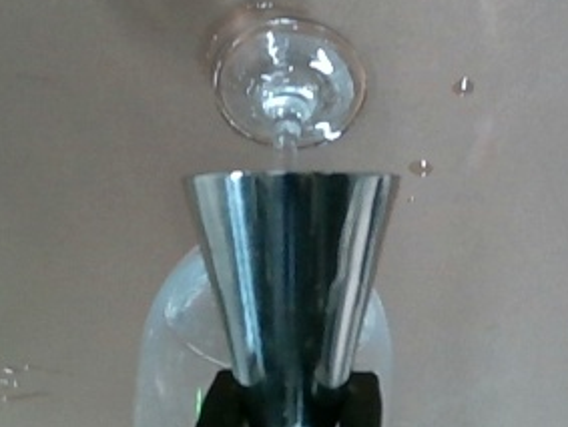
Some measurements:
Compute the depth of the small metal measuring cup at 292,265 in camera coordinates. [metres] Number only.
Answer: 0.128
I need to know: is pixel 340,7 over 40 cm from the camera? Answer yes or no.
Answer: No.
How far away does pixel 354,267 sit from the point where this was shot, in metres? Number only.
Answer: 0.131
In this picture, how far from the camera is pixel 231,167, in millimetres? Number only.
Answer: 384
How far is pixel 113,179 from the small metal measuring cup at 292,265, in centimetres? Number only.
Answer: 28.0
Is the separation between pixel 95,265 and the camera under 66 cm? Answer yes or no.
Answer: Yes.
